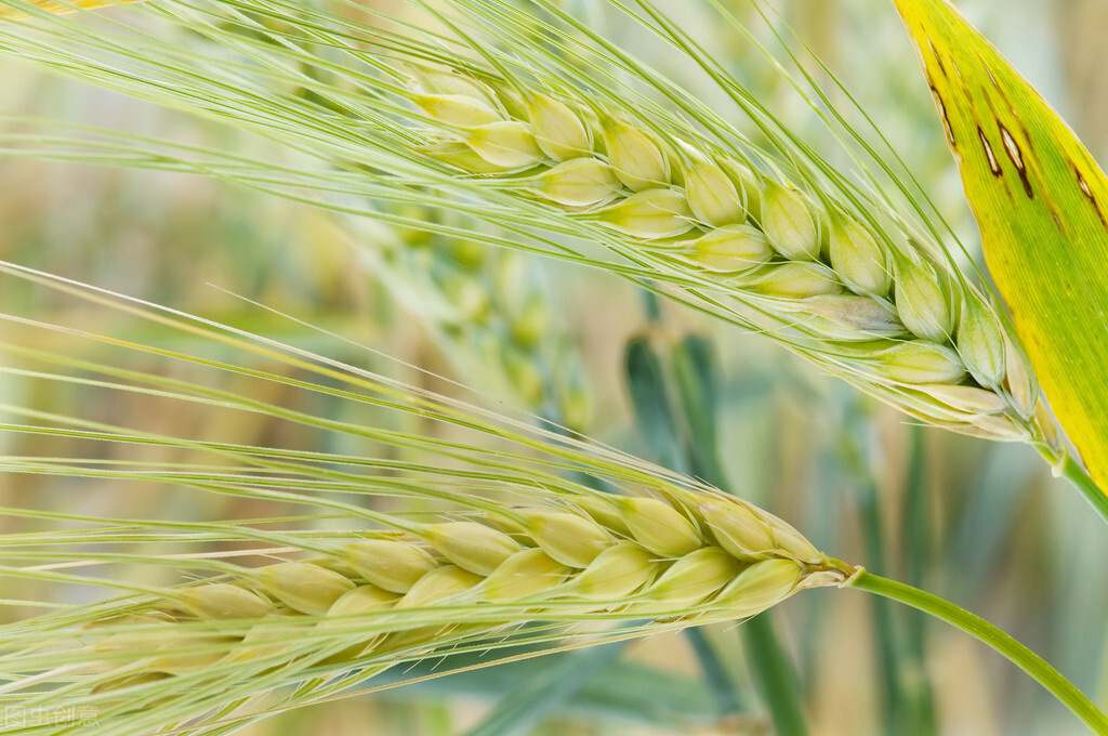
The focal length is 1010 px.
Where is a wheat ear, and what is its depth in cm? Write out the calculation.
Location: (467, 587)
Endpoints: (75, 658), (849, 569)
Apparent span = √((849 − 75)² + (658 − 569)²) = 779 px
Physical span ≈ 7.4 cm
Distance = focal length × physical span / apparent span = 1010 × 7.4 / 779 = 9.6 cm
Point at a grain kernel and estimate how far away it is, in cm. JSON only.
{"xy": [470, 544], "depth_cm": 9.6}
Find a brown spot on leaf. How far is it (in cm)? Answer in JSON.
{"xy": [1016, 158], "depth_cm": 9.8}
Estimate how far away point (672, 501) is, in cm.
10.1
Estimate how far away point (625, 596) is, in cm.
9.5
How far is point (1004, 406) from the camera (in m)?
0.096
